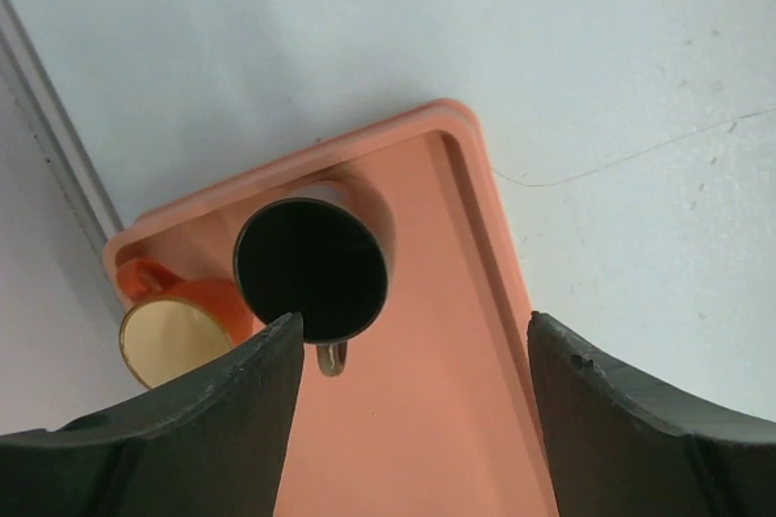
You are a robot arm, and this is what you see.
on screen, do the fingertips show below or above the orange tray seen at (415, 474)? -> Above.
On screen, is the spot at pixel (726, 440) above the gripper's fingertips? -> No.
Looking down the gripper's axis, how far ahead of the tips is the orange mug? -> Around 6.3 cm.
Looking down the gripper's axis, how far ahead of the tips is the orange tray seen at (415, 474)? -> Around 3.2 cm.
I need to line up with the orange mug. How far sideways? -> 12.2 cm left.
